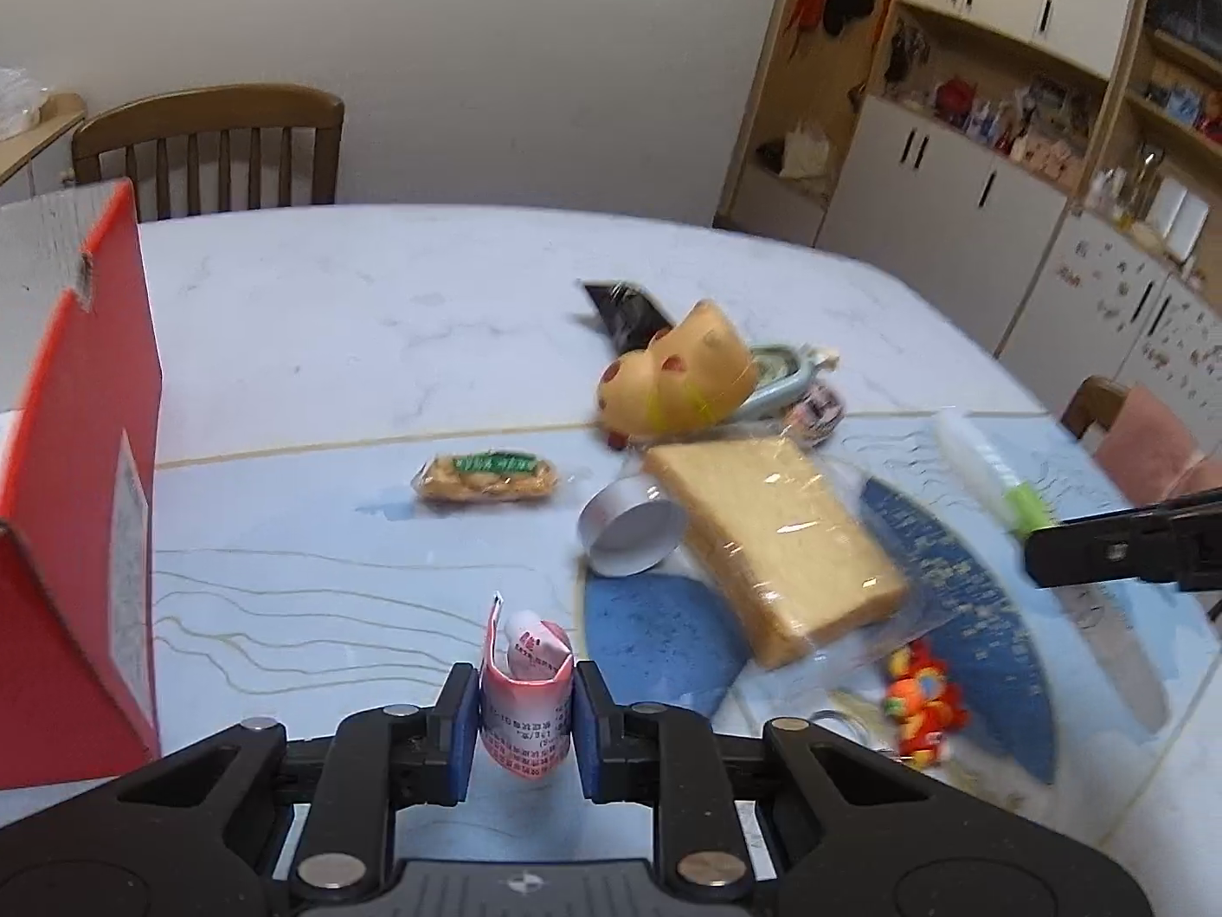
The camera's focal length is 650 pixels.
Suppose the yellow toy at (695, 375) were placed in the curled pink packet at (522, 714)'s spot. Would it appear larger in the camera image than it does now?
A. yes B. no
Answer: A
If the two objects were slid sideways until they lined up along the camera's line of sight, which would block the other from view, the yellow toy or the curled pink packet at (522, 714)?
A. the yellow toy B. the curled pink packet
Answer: B
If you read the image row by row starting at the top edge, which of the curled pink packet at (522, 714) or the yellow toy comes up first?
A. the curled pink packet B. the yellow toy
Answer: B
